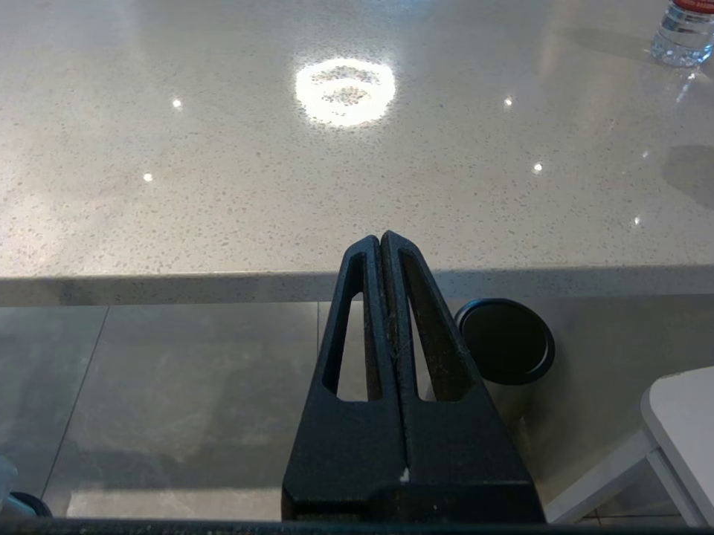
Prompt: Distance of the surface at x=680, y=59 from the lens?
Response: That's 55.7 cm.

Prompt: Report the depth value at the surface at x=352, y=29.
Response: Roughly 62.5 cm.

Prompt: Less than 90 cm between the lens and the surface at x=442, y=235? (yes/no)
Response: Yes

